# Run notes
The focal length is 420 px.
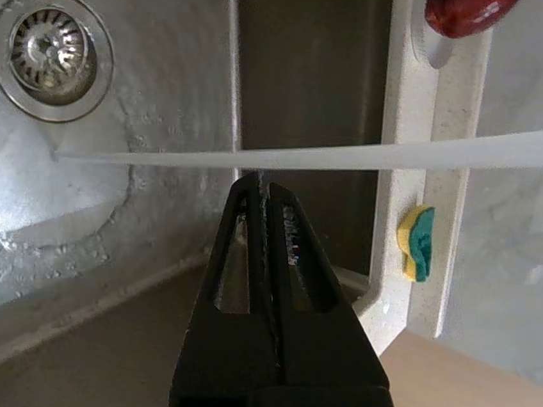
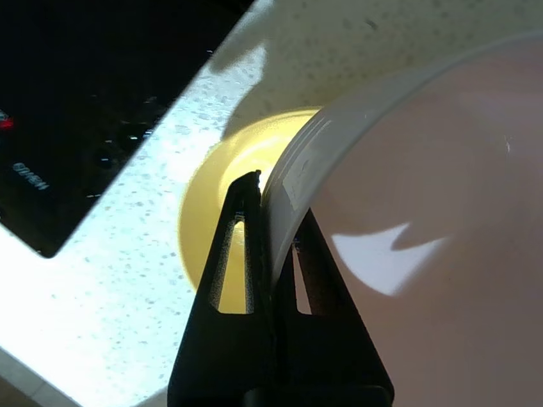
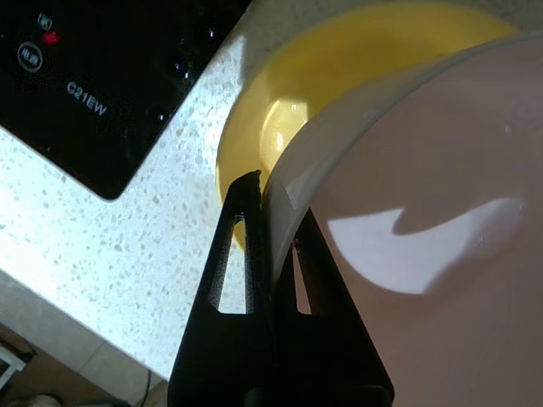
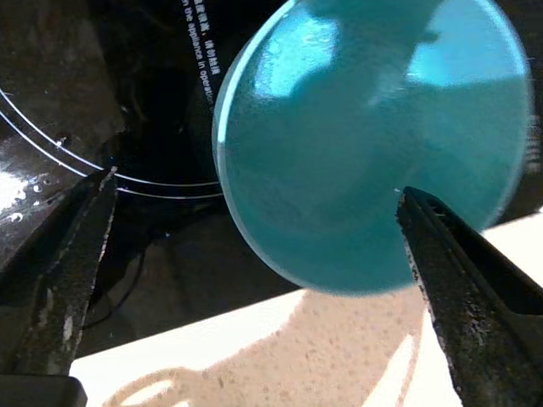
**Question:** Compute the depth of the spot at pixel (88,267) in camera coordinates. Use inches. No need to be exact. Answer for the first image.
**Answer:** Approx. 18 in.

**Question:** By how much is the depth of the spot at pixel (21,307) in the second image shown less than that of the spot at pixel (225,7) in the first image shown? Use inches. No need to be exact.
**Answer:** 11 in.

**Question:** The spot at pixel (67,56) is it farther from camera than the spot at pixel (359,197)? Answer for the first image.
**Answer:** Nope.

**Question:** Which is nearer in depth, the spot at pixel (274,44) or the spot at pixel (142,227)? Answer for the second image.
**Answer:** The spot at pixel (274,44).

